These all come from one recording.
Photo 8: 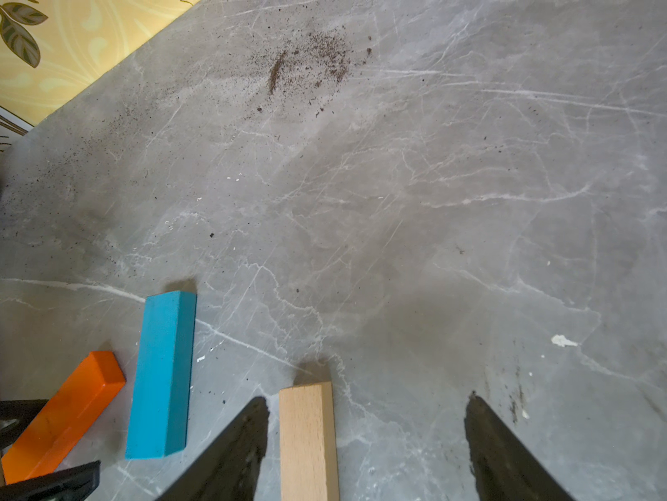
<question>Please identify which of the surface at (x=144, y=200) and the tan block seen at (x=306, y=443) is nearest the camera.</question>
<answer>tan block seen at (x=306, y=443)</answer>
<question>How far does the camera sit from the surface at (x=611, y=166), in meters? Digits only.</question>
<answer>0.135</answer>
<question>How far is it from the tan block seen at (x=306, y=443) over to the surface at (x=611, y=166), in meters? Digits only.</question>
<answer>0.207</answer>
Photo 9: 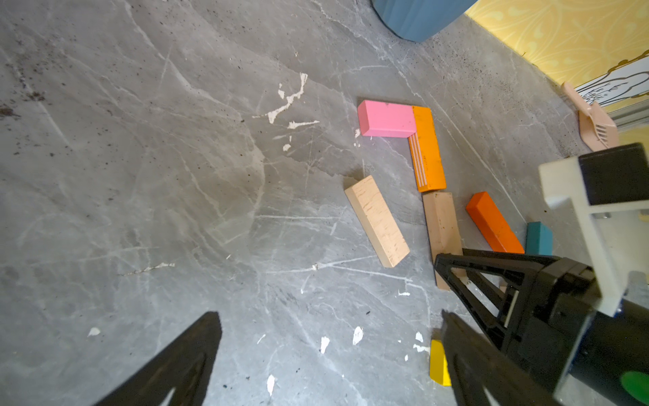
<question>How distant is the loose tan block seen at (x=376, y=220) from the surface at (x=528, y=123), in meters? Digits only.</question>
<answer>0.357</answer>
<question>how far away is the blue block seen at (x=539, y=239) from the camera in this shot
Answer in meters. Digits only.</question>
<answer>0.293</answer>
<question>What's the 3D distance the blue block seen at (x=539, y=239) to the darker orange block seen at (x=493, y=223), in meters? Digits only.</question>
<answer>0.092</answer>
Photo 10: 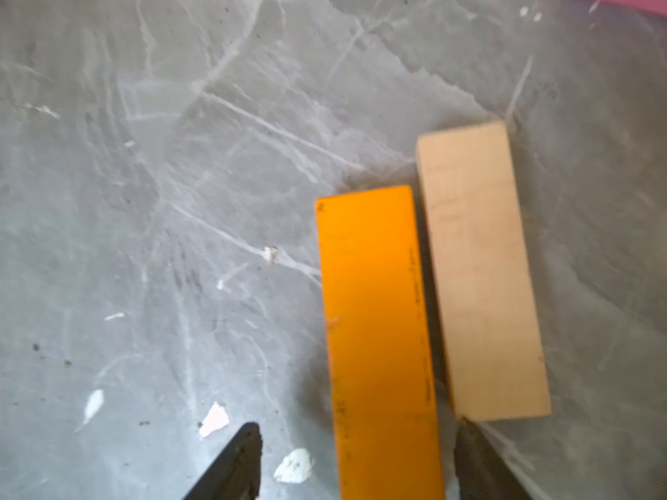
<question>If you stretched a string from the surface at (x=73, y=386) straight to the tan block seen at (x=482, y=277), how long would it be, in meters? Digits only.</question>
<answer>0.138</answer>
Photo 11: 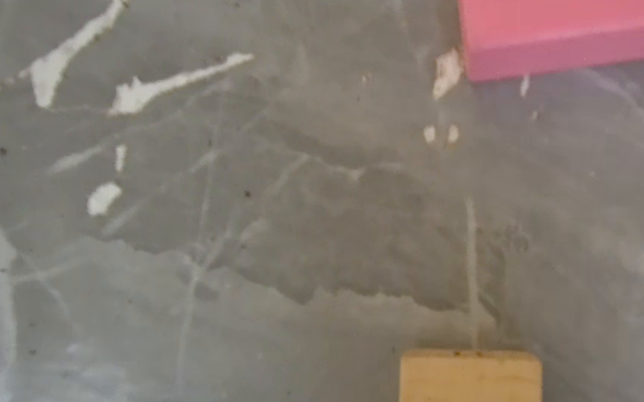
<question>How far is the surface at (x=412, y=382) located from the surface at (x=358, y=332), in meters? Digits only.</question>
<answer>0.022</answer>
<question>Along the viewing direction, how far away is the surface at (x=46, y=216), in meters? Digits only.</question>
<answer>0.121</answer>
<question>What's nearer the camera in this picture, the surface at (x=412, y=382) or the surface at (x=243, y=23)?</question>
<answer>surface at (x=412, y=382)</answer>
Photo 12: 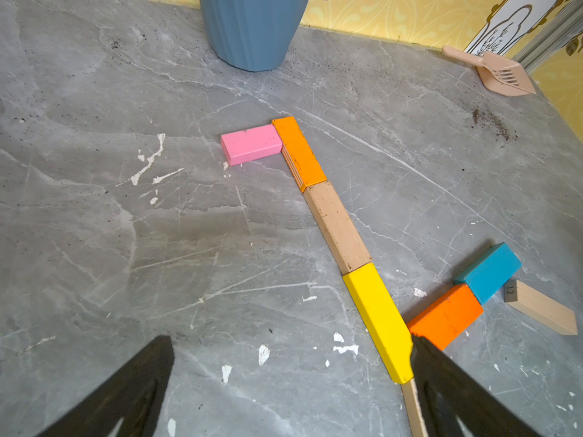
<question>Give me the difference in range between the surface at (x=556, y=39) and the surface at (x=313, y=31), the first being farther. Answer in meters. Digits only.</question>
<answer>0.140</answer>
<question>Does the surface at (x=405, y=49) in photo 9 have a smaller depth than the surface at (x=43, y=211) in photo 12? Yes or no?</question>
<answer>No</answer>
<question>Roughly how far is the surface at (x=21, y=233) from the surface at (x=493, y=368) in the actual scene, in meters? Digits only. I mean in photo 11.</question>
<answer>0.099</answer>
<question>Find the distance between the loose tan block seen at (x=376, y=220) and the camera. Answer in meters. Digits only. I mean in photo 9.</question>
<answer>0.197</answer>
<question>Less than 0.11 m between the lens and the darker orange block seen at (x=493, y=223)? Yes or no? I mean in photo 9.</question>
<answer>No</answer>
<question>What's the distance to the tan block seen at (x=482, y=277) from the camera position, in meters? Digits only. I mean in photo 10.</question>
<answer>0.093</answer>
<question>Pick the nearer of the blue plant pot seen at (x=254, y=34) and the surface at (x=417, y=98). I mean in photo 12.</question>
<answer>blue plant pot seen at (x=254, y=34)</answer>
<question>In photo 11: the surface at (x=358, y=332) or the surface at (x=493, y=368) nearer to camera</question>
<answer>surface at (x=493, y=368)</answer>
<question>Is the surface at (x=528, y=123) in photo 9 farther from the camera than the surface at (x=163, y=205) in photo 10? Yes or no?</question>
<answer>Yes</answer>
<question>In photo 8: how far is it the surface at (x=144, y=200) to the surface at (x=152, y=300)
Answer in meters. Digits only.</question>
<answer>0.105</answer>
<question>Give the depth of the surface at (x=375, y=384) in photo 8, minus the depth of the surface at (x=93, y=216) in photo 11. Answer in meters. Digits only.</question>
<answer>0.032</answer>
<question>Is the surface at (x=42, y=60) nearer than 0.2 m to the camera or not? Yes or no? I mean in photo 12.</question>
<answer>No</answer>
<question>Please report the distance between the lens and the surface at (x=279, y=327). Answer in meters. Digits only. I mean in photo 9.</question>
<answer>0.163</answer>
